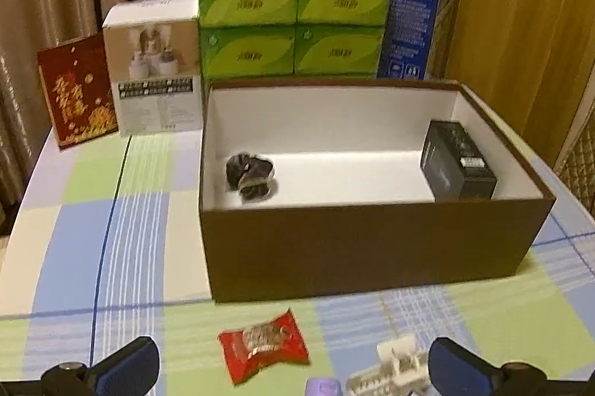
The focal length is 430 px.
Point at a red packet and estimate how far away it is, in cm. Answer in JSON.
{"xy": [264, 353], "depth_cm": 35.0}
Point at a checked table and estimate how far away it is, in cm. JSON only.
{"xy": [85, 240], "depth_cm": 45.2}
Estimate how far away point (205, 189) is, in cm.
37.6
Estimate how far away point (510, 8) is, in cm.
71.3
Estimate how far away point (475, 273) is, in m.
0.429
